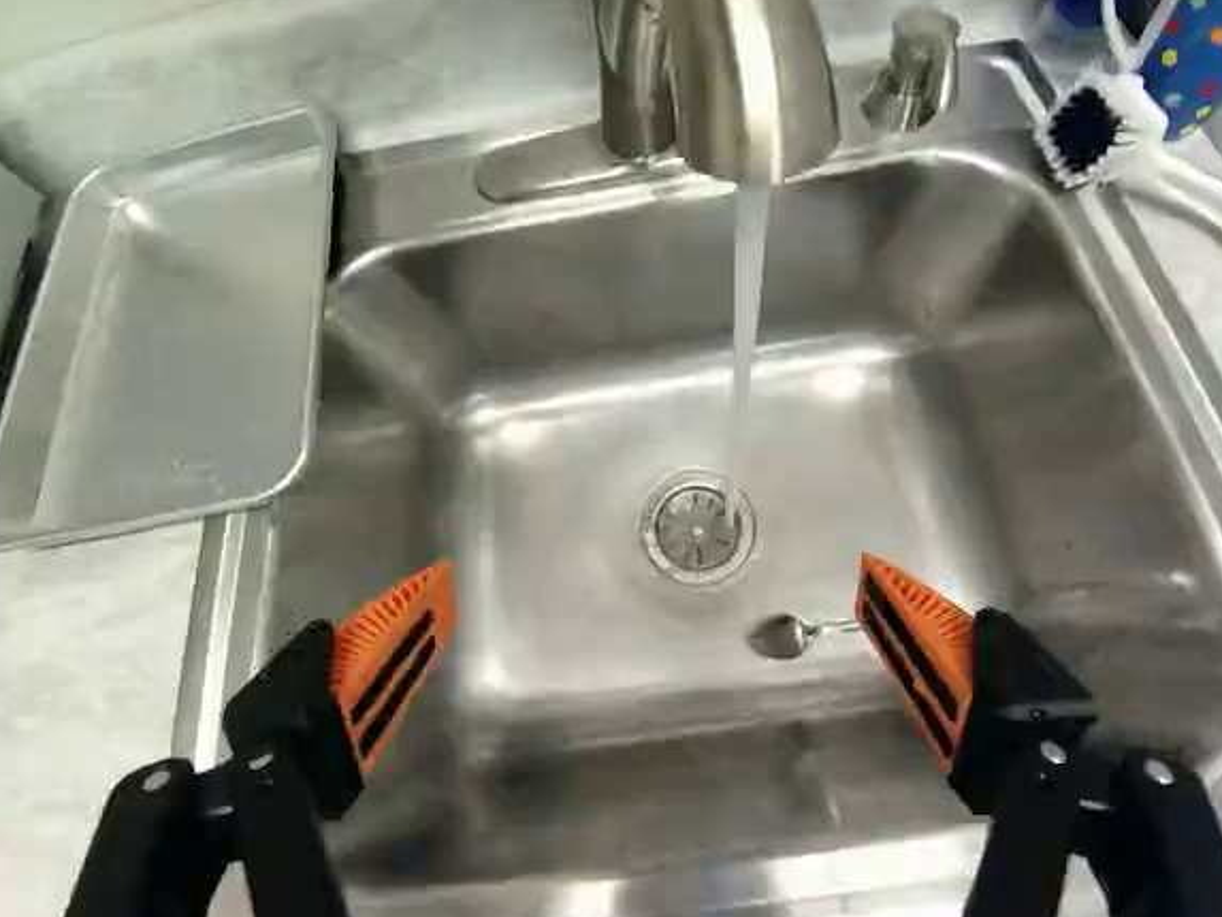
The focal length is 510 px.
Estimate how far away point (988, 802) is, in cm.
11.2
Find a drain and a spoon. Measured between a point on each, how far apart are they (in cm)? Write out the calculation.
Drain: pixel (689, 542), depth ~ 50.6 cm
Spoon: pixel (785, 634), depth ~ 46.4 cm
Gap across the image ~ 11.3 cm
Depth gap = 50.6 - 46.4 = 4.2 cm
Total distance = sqrt(gap across the image**2 + depth gap**2) = sqrt(11.3**2 + 4.2**2) = 12.1 cm
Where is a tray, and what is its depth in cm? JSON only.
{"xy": [165, 389], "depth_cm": 34.6}
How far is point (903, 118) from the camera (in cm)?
36.9
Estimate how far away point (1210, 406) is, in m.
0.289
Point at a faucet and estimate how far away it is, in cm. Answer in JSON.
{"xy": [713, 62], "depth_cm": 14.7}
